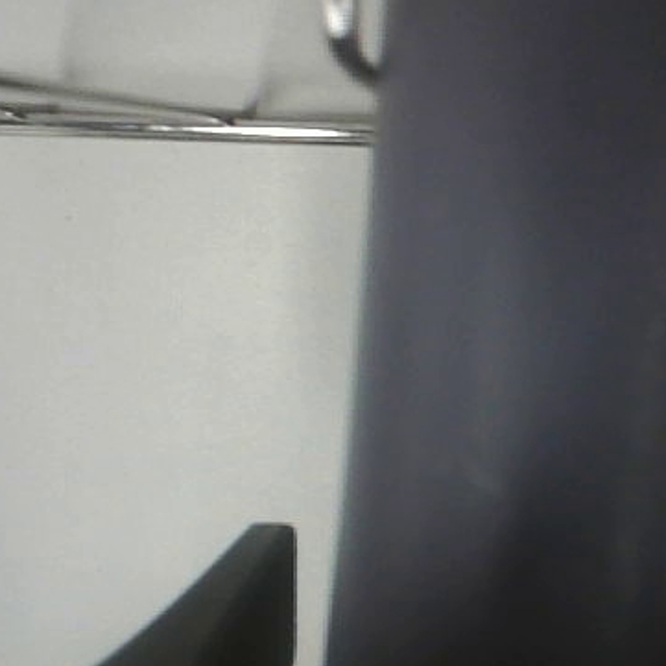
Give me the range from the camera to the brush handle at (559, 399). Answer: 9.1 cm
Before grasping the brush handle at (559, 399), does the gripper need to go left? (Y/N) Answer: N
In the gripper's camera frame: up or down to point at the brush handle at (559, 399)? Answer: up
